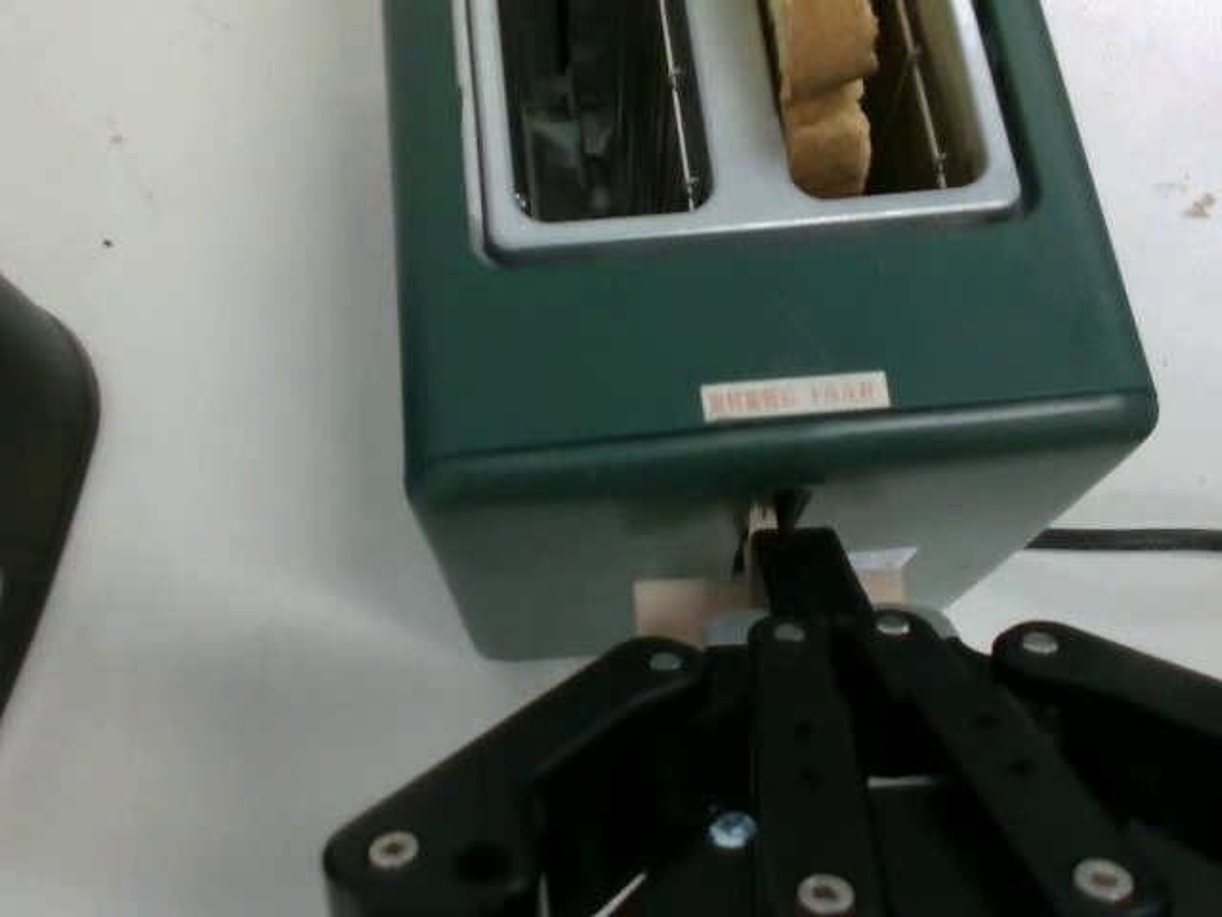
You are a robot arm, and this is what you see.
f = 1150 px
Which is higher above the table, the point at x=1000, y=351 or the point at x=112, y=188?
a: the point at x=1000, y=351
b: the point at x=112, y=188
a: the point at x=1000, y=351

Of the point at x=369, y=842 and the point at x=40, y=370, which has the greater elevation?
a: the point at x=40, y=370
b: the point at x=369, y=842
b: the point at x=369, y=842

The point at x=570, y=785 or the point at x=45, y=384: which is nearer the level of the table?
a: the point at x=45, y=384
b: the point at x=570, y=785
a: the point at x=45, y=384

